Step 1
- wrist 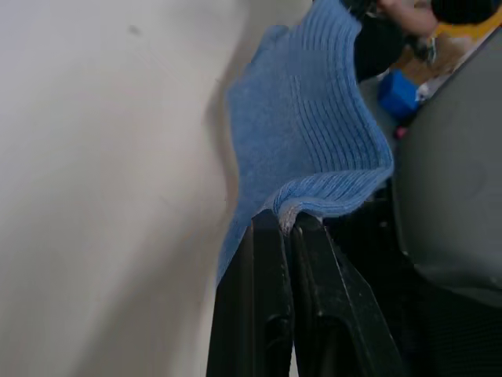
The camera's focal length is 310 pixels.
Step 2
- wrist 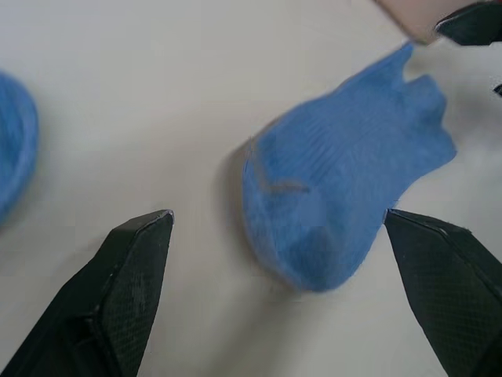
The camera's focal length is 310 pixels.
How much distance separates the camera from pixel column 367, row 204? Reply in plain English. The image puts pixel column 367, row 204 at a depth of 169mm.
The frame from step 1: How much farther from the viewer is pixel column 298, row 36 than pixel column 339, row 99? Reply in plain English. Relative to pixel column 339, row 99, pixel column 298, row 36 is further back by 24mm.
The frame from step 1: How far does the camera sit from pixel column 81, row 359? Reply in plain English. From the lens, pixel column 81, row 359 is about 111mm away.
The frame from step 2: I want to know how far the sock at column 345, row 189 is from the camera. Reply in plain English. Measured from the camera, the sock at column 345, row 189 is 163mm away.
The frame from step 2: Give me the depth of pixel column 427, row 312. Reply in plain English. The image puts pixel column 427, row 312 at a depth of 77mm.
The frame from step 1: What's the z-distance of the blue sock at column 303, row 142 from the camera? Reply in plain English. Looking through the camera, the blue sock at column 303, row 142 is about 132mm away.
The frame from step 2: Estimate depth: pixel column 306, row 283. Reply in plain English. From the lens, pixel column 306, row 283 is about 130mm away.
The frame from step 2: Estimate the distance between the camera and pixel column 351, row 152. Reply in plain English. Relative to the camera, pixel column 351, row 152 sits at a depth of 181mm.
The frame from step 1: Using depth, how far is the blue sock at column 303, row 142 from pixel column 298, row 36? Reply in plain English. The vector from the blue sock at column 303, row 142 to pixel column 298, row 36 has a length of 51mm.
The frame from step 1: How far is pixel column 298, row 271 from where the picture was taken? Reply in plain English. Measured from the camera, pixel column 298, row 271 is 68mm away.
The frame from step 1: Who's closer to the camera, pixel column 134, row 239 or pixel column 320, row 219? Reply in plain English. From the camera's viewpoint, the closer of pixel column 134, row 239 and pixel column 320, row 219 is pixel column 320, row 219.
